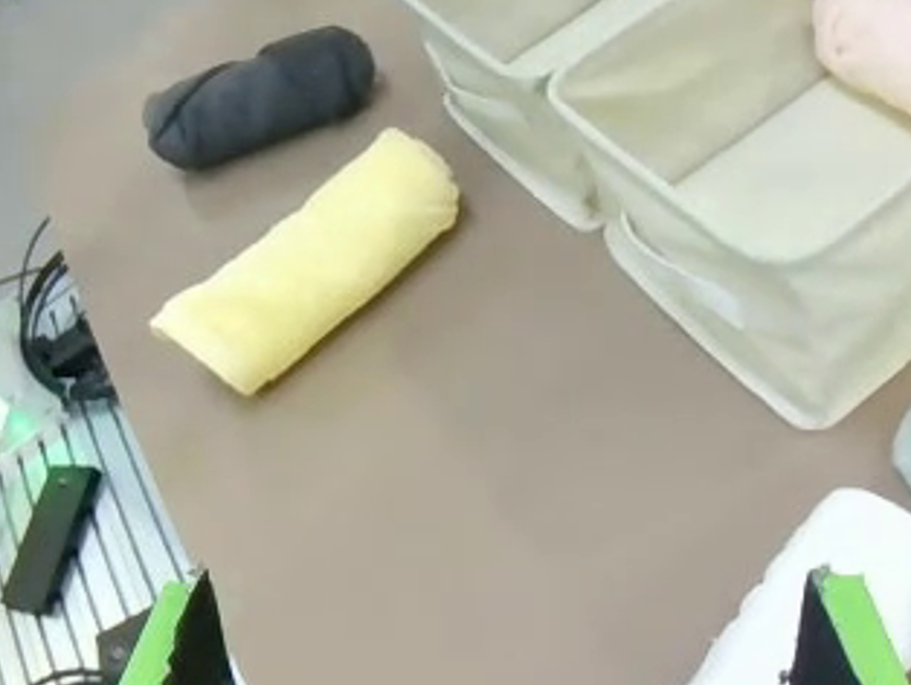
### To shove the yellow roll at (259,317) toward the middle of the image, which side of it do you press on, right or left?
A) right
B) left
B

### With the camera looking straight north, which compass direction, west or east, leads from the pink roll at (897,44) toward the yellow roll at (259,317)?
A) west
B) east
A

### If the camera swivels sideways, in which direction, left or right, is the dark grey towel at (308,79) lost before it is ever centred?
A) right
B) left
A

